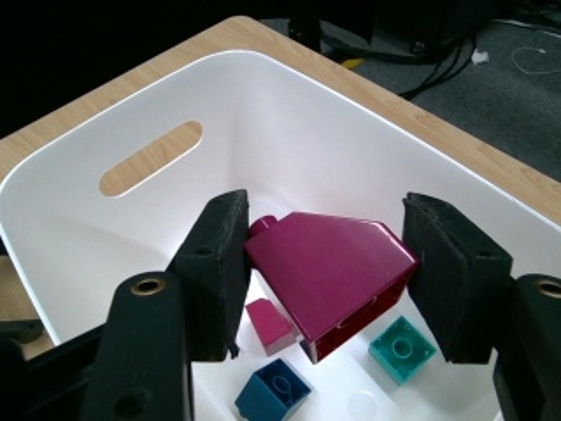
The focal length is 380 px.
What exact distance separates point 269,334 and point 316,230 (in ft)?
0.576

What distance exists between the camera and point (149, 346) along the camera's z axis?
0.187 feet

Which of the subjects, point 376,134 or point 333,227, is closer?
point 333,227

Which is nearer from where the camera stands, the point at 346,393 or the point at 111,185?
the point at 346,393

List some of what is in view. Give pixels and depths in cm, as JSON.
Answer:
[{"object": "teal block", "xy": [400, 348], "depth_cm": 25.5}, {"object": "small magenta block", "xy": [269, 323], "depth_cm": 26.1}, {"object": "blue block", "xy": [272, 390], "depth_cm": 24.6}]

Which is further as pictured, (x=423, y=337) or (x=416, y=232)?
(x=423, y=337)

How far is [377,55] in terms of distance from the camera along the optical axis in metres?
1.533

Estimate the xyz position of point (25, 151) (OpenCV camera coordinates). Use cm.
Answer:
(-29.2, -6.7, 44.4)

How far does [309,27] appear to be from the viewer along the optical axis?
4.507 feet

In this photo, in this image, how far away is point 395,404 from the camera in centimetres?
25.5

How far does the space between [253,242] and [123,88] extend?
472 millimetres

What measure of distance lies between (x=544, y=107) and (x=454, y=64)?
14.67 inches

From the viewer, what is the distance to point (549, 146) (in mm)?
1217

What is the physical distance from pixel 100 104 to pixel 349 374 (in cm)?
42.7

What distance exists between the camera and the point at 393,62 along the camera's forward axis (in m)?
1.527

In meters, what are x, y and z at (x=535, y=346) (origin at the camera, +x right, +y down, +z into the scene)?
(0.041, 0.022, 0.059)

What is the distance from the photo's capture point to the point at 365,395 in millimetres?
259

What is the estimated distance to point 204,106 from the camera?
10.84 inches
